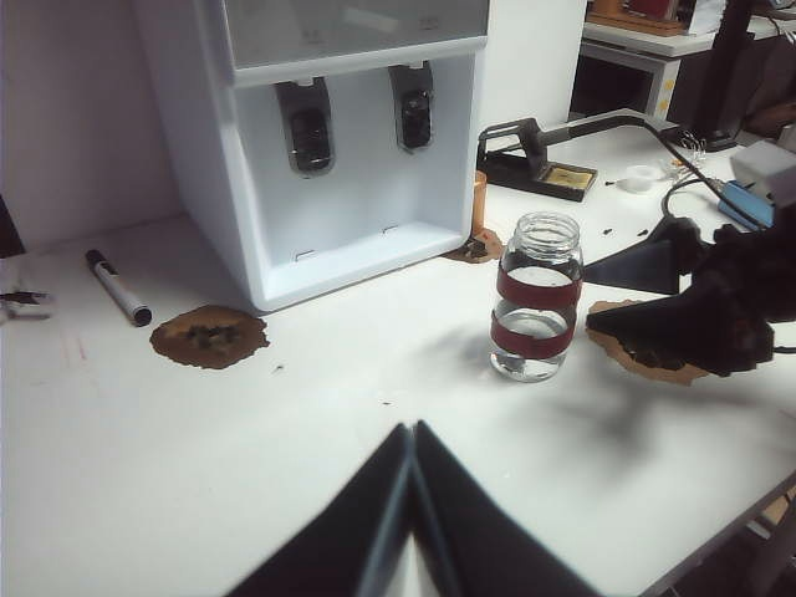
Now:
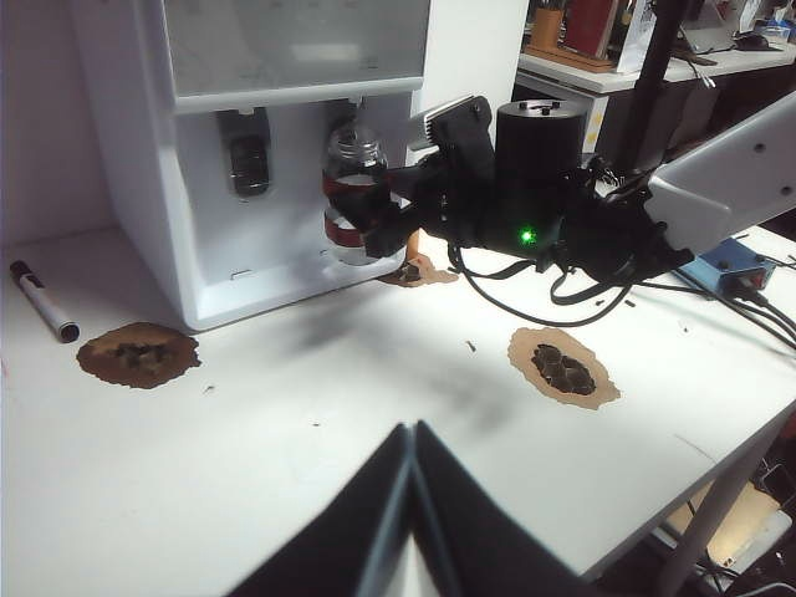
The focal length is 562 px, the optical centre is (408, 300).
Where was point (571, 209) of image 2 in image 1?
moved
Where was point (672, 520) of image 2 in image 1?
[768, 511]
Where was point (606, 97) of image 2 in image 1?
[678, 61]
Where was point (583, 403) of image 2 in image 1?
[674, 379]
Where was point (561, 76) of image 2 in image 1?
[628, 42]
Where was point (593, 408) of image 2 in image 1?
[685, 384]
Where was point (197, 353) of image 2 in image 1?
[265, 334]
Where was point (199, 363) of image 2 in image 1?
[268, 344]
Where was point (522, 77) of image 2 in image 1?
[587, 47]
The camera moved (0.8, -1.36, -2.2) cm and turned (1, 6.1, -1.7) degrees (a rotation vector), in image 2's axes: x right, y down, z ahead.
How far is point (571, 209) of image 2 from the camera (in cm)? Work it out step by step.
Match in image 1: it moved, so can't triangulate
Estimated depth ≈ 41.1 cm
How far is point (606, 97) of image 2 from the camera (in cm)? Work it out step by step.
Match in image 1: (678, 61)
Lens distortion: small
Corrected for the turn = (678, 61) rotated by (-1, -6.1, 1.7) degrees = (612, 89)
Shift in y = 89 − 97 = -8 px, too small to triangulate
Estimated depth ≈ 156.0 cm
